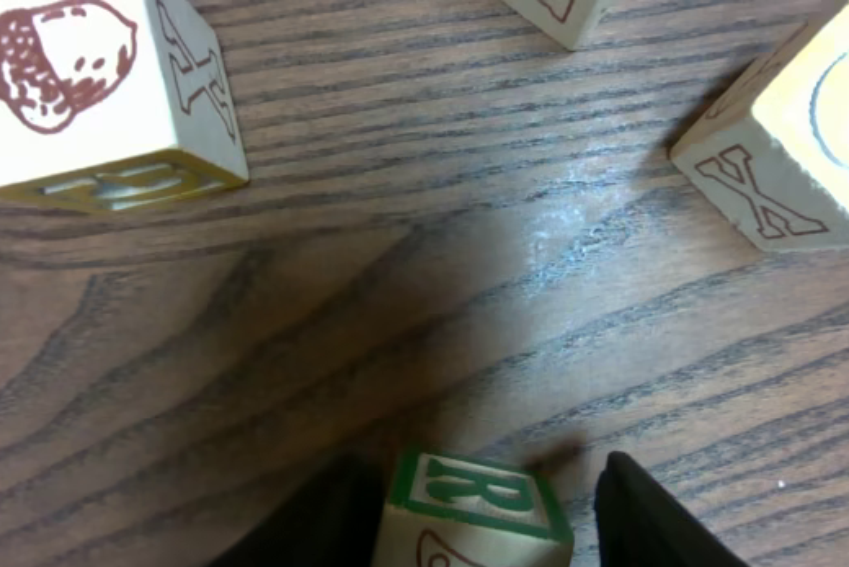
**Measure how far the tan block located at x=844, y=129 sits above or below the gripper's centerline in the wrist view. Measure in cm. A rough figure will do.**
Up by 6 cm

**How far across, left or right, is the tan block located at x=844, y=129 from the jaws (cm)? A rough figure will do.**
Right by 6 cm

**How far from the tips of my gripper is the butterfly cube located at x=474, y=533 (cm)? A rough figure will do.**
2 cm

**In the approach direction, what's the distance between the fingertips and the tan block located at x=844, y=129 (cm)? A rough figure will do.**
1 cm

